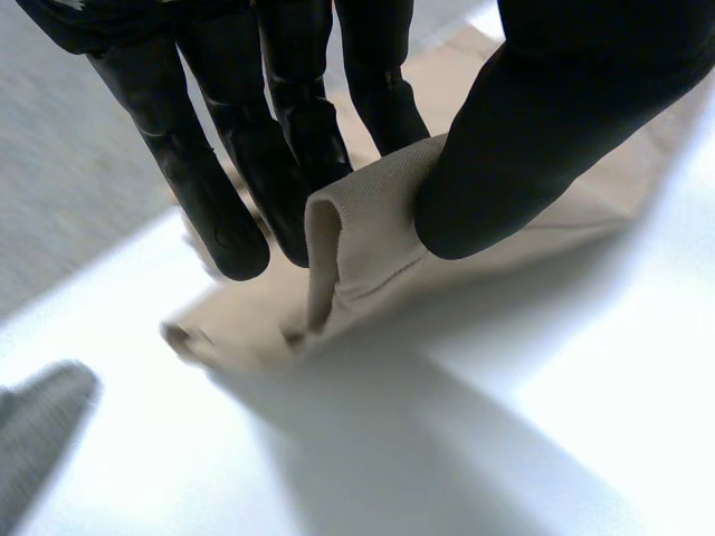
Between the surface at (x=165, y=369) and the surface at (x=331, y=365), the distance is 139 millimeters.
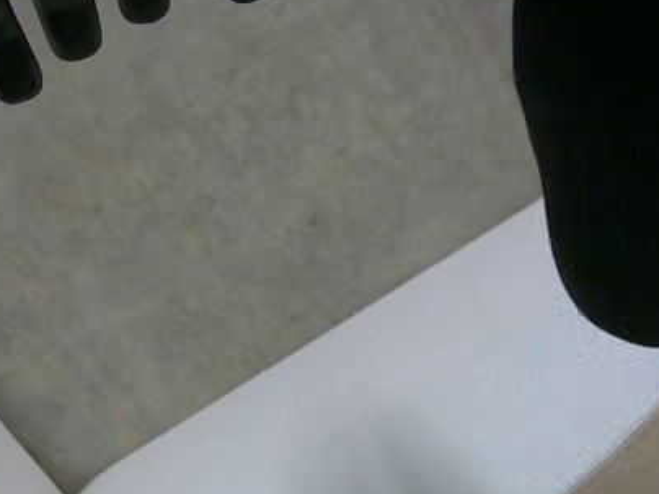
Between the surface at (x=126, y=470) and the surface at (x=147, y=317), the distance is 146 millimeters.
